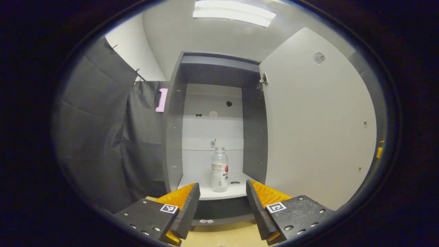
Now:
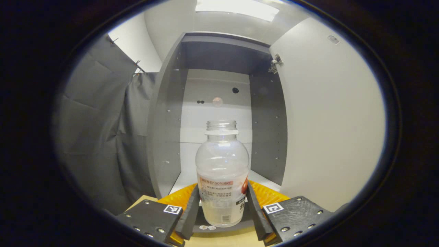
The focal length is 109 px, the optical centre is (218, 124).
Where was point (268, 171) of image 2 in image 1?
[256, 173]
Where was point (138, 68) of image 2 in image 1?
[138, 76]
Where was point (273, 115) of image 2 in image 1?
[259, 128]
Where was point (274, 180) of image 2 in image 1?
[260, 181]
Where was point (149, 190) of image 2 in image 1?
[152, 192]
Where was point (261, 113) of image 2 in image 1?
[251, 124]
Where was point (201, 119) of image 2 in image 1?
[199, 130]
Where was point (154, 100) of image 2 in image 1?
[164, 121]
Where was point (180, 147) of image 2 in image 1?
[183, 153]
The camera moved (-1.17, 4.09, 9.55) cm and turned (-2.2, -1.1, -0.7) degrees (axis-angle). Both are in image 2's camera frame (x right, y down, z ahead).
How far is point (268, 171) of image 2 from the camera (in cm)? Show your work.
Match in image 1: (256, 173)
Lens distortion: too large to triangulate
Estimated depth ≈ 36.2 cm
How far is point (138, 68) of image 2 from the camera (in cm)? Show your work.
Match in image 1: (138, 76)
Lens distortion: too large to triangulate
Estimated depth ≈ 103.3 cm
